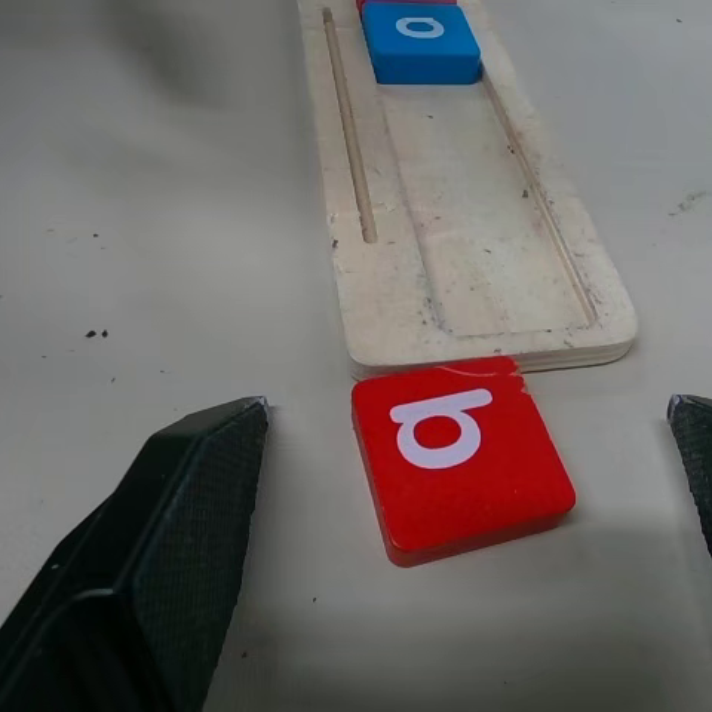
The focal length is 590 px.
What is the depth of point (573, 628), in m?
0.09
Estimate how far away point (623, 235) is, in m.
0.14
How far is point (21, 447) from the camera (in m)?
0.10
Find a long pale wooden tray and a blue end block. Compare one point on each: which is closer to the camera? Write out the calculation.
Long pale wooden tray: at (469, 255), depth ≈ 12.6 cm
Blue end block: at (419, 43), depth ≈ 16.4 cm
Depths: 12.6 < 16.4
Answer: long pale wooden tray
